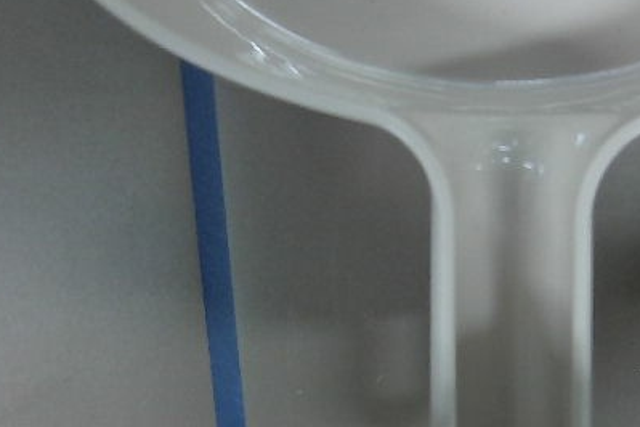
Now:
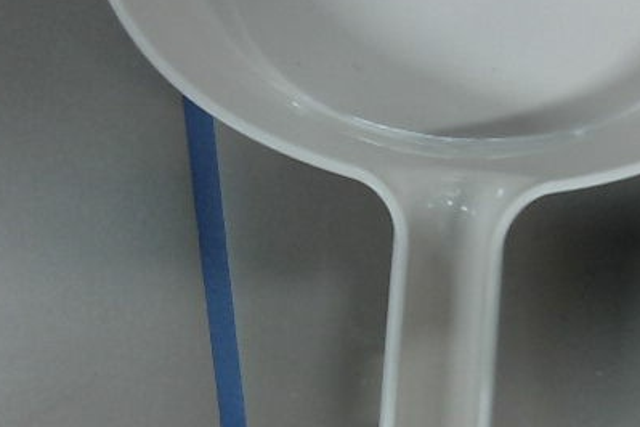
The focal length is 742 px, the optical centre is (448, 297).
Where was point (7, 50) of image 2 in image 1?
out of view
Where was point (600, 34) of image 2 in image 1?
out of view
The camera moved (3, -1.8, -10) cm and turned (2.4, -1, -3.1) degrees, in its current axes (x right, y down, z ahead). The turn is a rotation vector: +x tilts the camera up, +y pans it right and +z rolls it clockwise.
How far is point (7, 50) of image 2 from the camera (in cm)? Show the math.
Same point in image 1: out of view, so can't triangulate
Depth by eye ≈ 26.7 cm
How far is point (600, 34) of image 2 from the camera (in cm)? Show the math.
Same point in image 1: out of view, so can't triangulate
Depth by eye ≈ 25.1 cm
